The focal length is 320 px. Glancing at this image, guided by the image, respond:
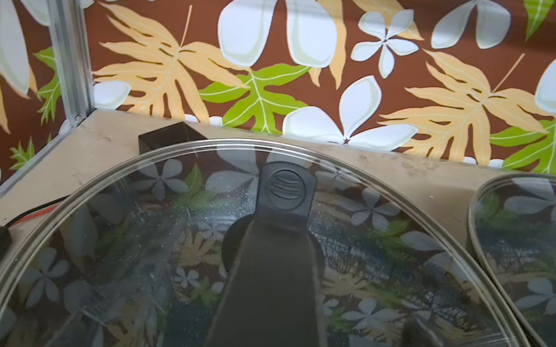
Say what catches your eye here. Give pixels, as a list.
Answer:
- black lid handle (279, 249)

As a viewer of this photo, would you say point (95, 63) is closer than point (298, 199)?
No

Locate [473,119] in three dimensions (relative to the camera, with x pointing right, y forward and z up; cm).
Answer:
(32.4, 57.1, 8.7)

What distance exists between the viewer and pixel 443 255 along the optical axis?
263 mm

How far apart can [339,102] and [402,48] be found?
12.0 cm

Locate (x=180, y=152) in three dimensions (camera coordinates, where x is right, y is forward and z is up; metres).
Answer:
(-0.095, 0.298, 0.020)

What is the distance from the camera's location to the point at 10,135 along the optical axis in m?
0.396

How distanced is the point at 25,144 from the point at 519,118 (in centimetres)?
77.8

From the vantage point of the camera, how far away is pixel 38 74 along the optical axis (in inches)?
16.93

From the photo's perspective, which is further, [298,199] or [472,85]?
[472,85]

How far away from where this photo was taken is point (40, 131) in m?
0.458

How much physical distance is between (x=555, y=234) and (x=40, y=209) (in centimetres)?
55.0

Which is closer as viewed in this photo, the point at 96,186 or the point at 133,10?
the point at 96,186

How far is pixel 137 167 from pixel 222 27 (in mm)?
298

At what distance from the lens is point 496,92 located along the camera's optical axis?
546mm

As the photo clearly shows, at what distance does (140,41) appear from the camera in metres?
0.490

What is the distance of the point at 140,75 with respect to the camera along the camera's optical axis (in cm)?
52.1

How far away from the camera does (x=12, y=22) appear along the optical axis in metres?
0.366
